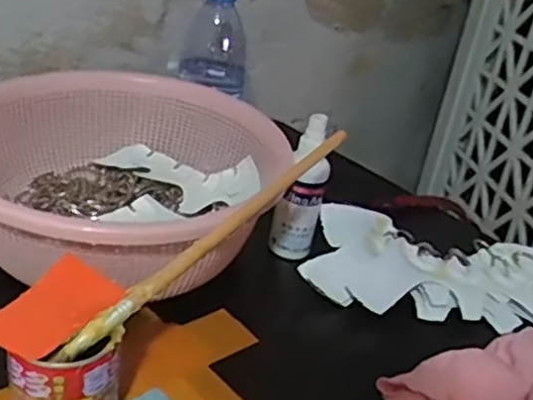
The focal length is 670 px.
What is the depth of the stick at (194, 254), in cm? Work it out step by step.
Opposite edges: (57, 361), (343, 130)
Actual size ~ 23.8 cm
Size in the image = sqrt((343 - 57)**2 + (361 - 130)**2) = 368 px
Distance = focal length * actual size / size in the image = 670 * 23.8 / 368 = 43.3 cm
